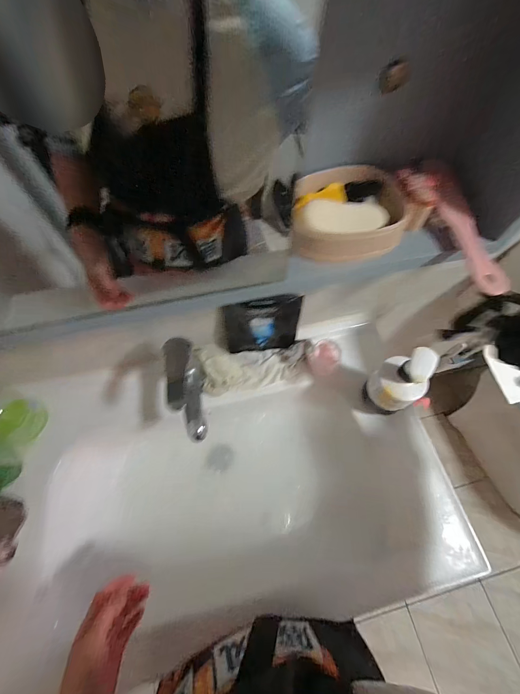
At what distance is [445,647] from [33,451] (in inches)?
53.75

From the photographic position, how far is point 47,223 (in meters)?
0.847

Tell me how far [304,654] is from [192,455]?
36.0 cm

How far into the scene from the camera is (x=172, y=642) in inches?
18.08

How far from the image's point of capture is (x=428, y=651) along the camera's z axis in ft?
3.086

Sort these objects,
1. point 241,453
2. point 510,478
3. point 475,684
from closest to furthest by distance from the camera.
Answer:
1. point 241,453
2. point 475,684
3. point 510,478

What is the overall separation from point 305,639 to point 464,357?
1042 mm

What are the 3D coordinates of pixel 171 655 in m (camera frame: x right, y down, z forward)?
(-0.140, 0.489, 0.449)

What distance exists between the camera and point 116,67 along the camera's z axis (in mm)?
367

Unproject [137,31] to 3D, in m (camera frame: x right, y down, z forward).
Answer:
(-0.150, -0.384, 0.346)

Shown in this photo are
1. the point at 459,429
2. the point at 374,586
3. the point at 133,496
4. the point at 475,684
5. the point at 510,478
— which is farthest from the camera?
the point at 459,429

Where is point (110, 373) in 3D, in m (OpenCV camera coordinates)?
(-0.290, 0.051, 0.550)

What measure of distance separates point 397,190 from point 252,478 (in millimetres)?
559

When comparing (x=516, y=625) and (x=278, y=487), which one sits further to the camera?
(x=516, y=625)

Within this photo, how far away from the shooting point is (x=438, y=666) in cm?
91.8

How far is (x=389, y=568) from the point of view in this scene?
0.464 m

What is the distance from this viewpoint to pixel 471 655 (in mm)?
915

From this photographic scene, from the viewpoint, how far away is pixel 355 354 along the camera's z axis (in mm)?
611

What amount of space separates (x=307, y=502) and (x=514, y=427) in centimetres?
97.2

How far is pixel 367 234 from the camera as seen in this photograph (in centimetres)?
26.5

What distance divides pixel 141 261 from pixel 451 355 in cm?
106.6

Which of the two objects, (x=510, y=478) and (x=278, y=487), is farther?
(x=510, y=478)
